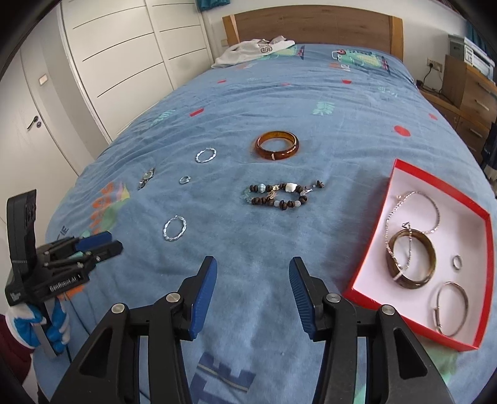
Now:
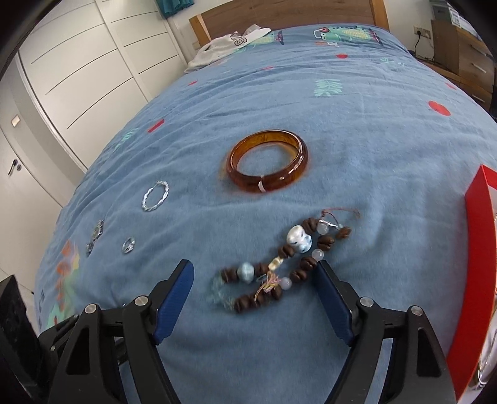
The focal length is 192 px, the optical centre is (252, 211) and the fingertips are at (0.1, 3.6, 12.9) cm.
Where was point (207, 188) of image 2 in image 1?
[242, 155]
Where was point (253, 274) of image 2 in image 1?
[265, 189]
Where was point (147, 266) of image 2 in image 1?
[202, 188]
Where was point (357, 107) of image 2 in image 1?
[337, 124]
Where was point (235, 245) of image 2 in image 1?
[257, 178]
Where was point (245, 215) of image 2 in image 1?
[263, 167]
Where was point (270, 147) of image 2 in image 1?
[279, 139]
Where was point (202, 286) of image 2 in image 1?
[238, 193]
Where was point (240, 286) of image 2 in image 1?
[257, 193]
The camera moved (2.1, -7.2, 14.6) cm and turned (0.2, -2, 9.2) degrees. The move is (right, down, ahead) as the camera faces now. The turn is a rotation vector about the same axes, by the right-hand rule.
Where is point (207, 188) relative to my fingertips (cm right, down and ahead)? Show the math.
In image 1: (242, 155)
Lens distortion: small
With the camera's turn undone = (242, 155) rotated by (-0.2, 2, -9.2) degrees = (240, 158)
Parallax in x = 240 - 207 = 33 px
Pixels from centre = 240 - 252 = -12 px
Depth = (focal length × move right - pixels from centre × move ahead) / parallax = (192 × 2.1 - (-12) × 14.6) / 33 = (403.2 - (-175.2)) / 33 = 578.4 / 33 = 17.5 cm
Right of the camera = (x - centre x) × depth / focal length = (207 - 252) × 17.5 / 192 = -4.1 cm
Down from the camera = (y - centre y) × depth / focal length = (188 - 211) × 17.5 / 192 = -2.1 cm
From the fingertips = (right, down, depth) - fingertips = (-4.1, -2.1, 17.5) - (0.1, 3.6, 12.9) = (-4.2, -5.7, 4.6) cm
Between the fingers? no
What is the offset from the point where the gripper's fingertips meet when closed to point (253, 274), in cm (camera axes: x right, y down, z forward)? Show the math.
In image 1: (265, 189)
Lens distortion: small
With the camera's turn undone = (265, 189) rotated by (-0.2, 2, -9.2) degrees = (268, 187)
Parallax in y = 187 - 274 = -87 px
Pixels from centre = 187 - 211 = -24 px
Depth = (focal length × move down - pixels from centre × move ahead) / parallax = (192 × (-7.2) - (-24) × 14.6) / (-87) = (-1382.4 - (-350.4)) / (-87) = -1032 / (-87) = 11.9 cm
Right of the camera = (x - centre x) × depth / focal length = (253 - 252) × 11.9 / 192 = 0.1 cm
Down from the camera = (y - centre y) × depth / focal length = (274 - 211) × 11.9 / 192 = 3.9 cm
From the fingertips = (right, down, depth) - fingertips = (0.1, 3.9, 11.9) - (0.1, 3.6, 12.9) = (0.0, 0.3, -1.0) cm
Between the fingers? yes
